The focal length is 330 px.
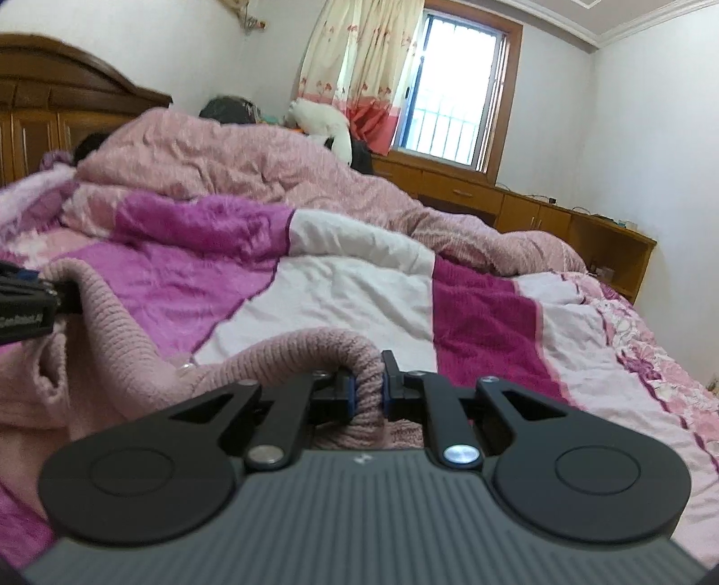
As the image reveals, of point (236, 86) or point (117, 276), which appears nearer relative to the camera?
point (117, 276)

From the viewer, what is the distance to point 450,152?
264.9 centimetres

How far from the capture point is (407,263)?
0.61m

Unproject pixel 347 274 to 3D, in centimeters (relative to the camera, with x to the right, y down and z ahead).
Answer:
(-2.9, -0.6, 55.3)

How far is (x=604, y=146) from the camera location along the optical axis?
6.553 ft

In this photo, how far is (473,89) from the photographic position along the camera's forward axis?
2.43 meters

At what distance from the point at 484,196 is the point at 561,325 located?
1897mm

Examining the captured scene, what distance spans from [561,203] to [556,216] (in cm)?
69.3

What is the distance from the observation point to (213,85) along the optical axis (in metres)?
2.12

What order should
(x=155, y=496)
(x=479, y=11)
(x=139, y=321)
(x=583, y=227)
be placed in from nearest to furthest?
1. (x=155, y=496)
2. (x=139, y=321)
3. (x=583, y=227)
4. (x=479, y=11)

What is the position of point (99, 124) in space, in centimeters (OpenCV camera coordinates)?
(-123.6, -71.4, 106.4)

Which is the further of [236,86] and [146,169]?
[236,86]

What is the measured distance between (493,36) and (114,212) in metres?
3.09

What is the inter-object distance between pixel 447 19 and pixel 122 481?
323.3 centimetres

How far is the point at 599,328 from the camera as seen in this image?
1.743 feet

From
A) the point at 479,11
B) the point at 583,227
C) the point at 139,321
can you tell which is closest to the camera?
the point at 139,321

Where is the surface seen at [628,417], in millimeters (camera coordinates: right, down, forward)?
(348, 184, 309)

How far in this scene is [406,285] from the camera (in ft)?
1.81

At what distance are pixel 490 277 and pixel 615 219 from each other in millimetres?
1967

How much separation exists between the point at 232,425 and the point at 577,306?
2.189 ft

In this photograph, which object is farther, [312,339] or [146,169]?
[146,169]

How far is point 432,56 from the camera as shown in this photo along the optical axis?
2.36 meters

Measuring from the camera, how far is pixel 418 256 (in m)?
0.62
